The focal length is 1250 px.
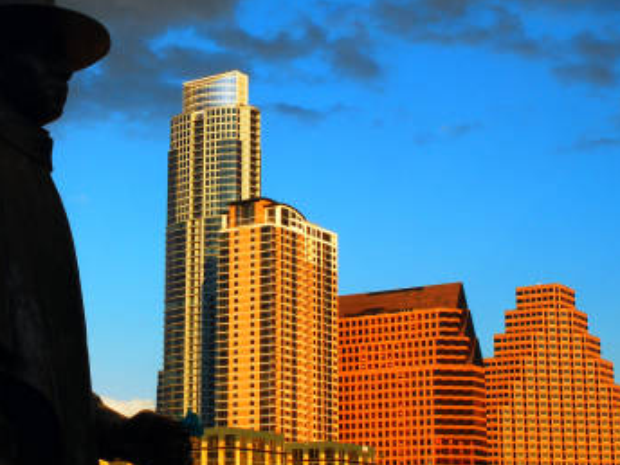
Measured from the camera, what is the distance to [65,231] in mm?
4979

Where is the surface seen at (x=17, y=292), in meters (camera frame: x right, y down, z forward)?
(-1.06, 0.22, 4.47)

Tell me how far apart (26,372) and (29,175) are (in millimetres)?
914

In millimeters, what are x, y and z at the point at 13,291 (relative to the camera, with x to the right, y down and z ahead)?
(-1071, 212, 4466)

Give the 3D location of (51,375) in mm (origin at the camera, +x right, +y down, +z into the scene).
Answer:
(-922, 512, 4418)

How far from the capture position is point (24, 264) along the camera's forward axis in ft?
15.0

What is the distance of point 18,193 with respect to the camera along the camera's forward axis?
470cm

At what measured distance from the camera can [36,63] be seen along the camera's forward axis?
4991 millimetres

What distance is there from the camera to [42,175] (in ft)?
16.3

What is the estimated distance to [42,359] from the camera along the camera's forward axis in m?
4.36

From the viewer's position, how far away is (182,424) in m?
5.51

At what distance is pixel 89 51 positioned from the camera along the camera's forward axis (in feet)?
17.0

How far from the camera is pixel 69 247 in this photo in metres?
4.96
